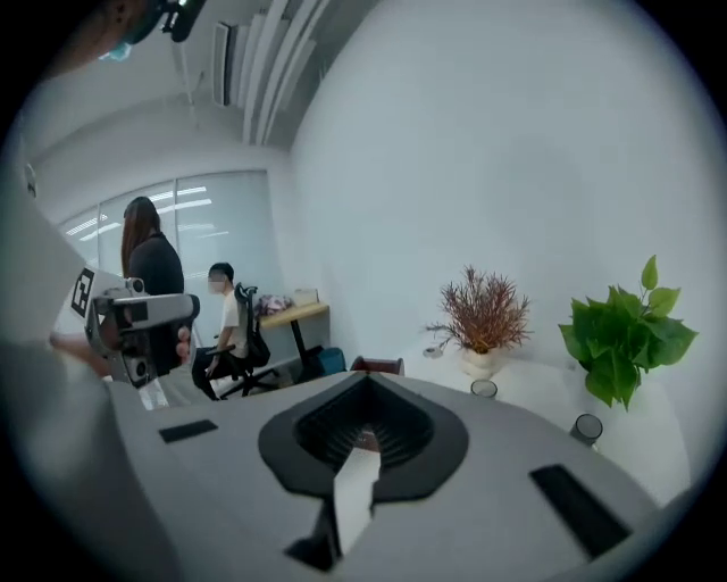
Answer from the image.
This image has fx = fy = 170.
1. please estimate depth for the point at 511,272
The point at 511,272 sits about 37.2 cm away.
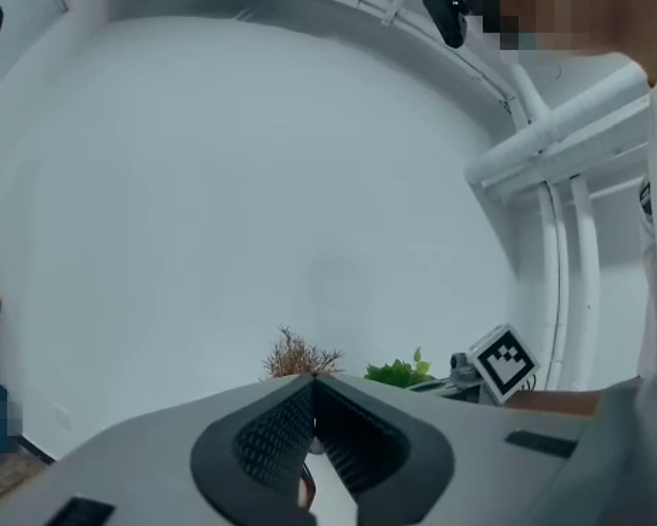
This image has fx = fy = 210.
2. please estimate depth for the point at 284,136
The point at 284,136 sits about 79.3 cm away.
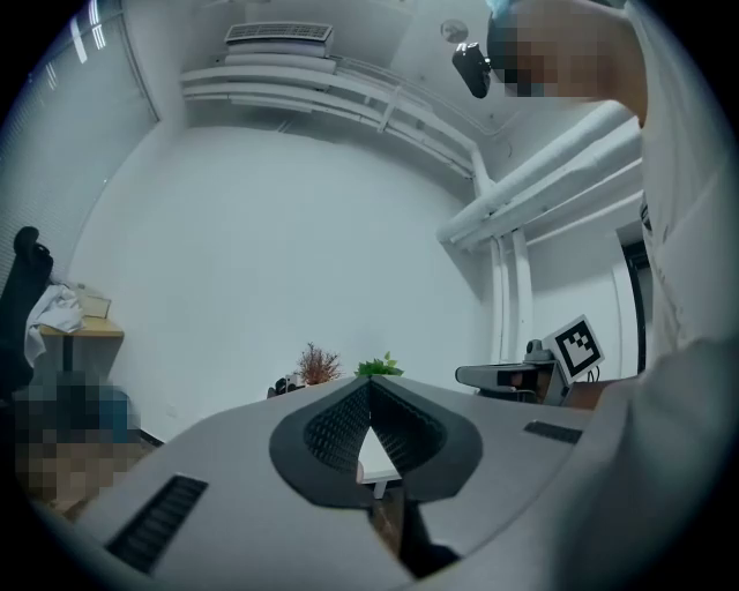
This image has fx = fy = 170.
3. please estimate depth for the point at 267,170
The point at 267,170 sits about 102.4 cm away.
